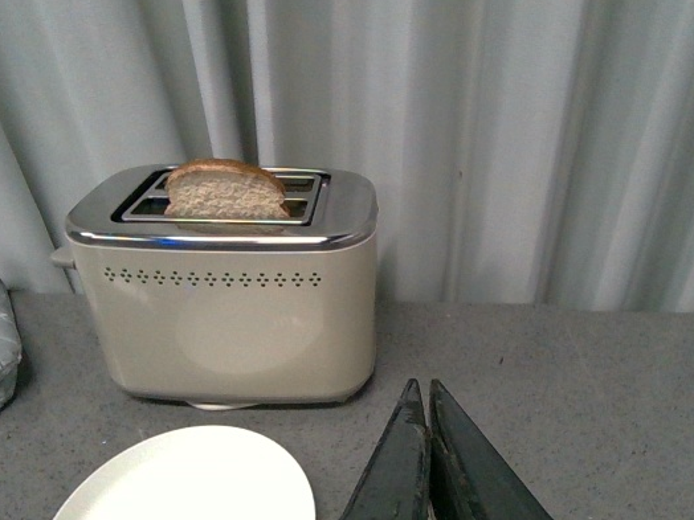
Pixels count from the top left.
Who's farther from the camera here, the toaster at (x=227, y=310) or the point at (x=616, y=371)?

Probably the point at (x=616, y=371).

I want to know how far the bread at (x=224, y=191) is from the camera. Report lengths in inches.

16.3 inches.

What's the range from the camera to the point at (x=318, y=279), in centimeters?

Maybe 41.2 centimeters.

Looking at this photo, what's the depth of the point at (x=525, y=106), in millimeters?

The point at (x=525, y=106) sits about 542 millimeters away.

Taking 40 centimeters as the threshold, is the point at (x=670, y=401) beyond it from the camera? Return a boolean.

True

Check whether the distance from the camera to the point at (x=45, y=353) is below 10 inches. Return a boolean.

False

